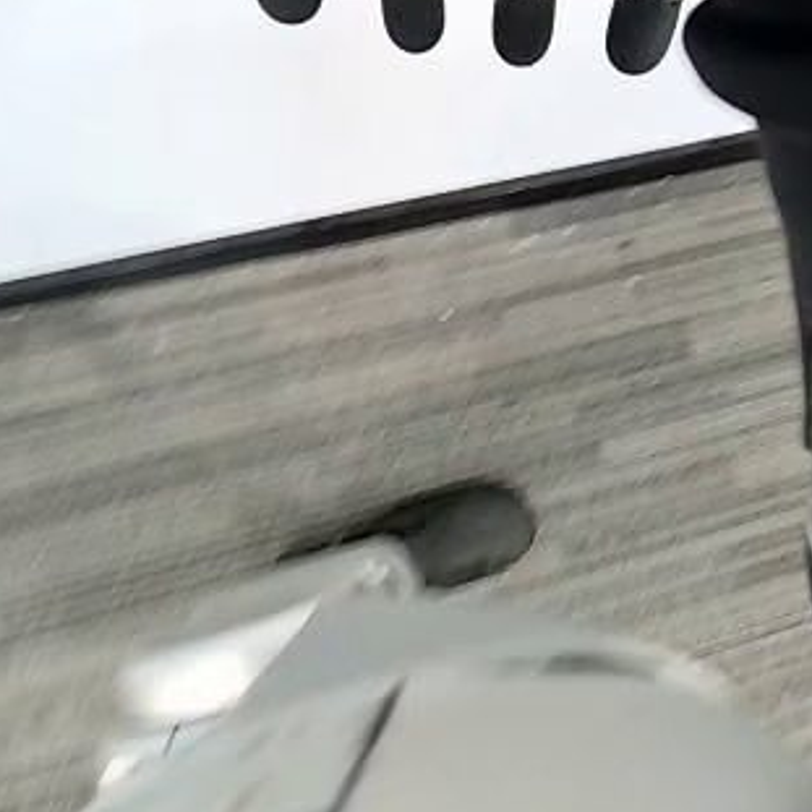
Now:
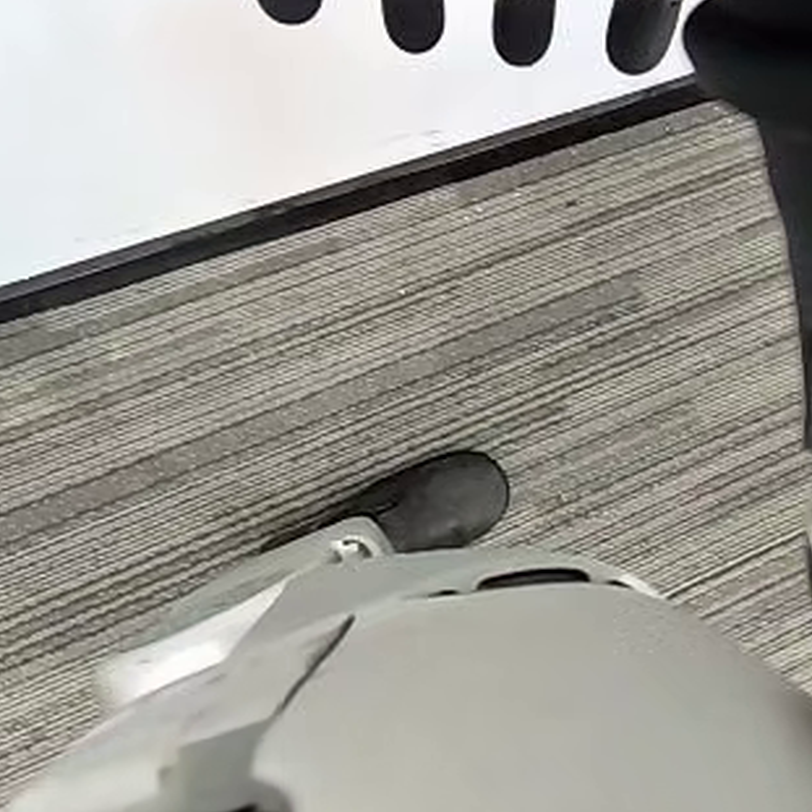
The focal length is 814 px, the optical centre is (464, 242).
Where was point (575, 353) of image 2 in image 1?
[616, 397]
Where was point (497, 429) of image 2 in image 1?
[530, 463]
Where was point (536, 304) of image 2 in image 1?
[581, 342]
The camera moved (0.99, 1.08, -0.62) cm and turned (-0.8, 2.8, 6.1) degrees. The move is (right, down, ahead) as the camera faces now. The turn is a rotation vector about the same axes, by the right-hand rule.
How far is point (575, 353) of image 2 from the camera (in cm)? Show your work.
In image 1: (616, 397)
Lens distortion: small
With the camera's turn undone = (616, 397) rotated by (0.8, -2.8, -6.1) degrees = (590, 369)
Shift in y = 369 - 353 = 16 px
Pixels from centre = 369 - 242 = 127 px
Depth = (focal length · move down - pixels from centre · move ahead) / shift = (814 · 1.08 - 127 · (-0.62)) / 16 = (879.12 - (-78.74)) / 16 = 957.86 / 16 = 59.9 cm
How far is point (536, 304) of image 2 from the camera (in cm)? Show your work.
In image 1: (581, 342)
Lens distortion: small
With the camera's turn undone = (581, 342) rotated by (0.8, -2.8, -6.1) degrees = (550, 319)
Shift in y = 319 - 304 = 15 px
Pixels from centre = 319 - 242 = 77 px
Depth = (focal length · move down - pixels from centre · move ahead) / shift = (814 · 1.08 - 77 · (-0.62)) / 15 = (879.12 - (-47.74)) / 15 = 926.86 / 15 = 61.8 cm
